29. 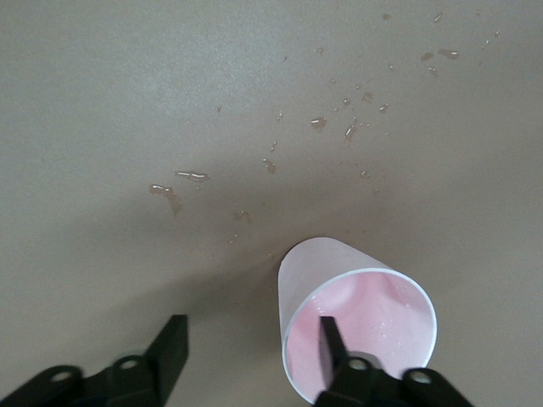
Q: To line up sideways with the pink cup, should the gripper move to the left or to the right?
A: right
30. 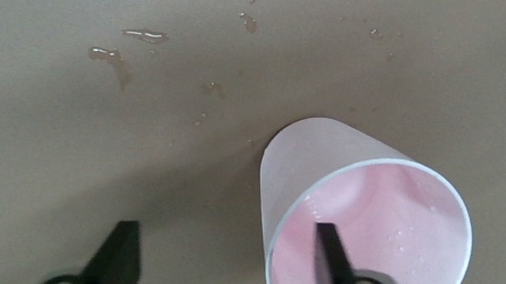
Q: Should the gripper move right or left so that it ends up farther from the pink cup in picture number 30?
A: left
